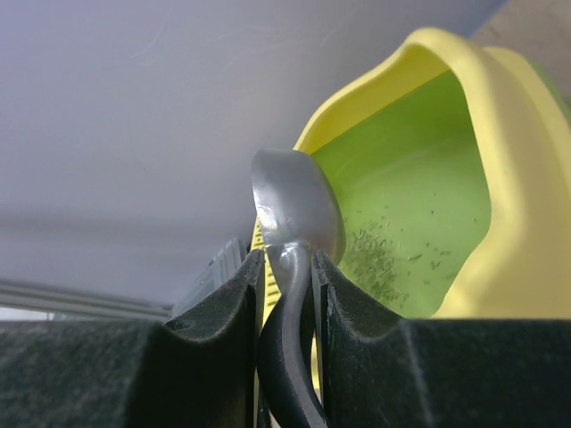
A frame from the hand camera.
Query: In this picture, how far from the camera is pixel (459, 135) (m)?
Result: 0.375
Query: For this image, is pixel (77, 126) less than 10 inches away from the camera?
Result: No.
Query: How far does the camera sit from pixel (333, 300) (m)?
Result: 0.090
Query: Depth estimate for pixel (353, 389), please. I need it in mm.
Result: 62
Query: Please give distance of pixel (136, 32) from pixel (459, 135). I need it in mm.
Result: 372
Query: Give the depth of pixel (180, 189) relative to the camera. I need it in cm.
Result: 56.8
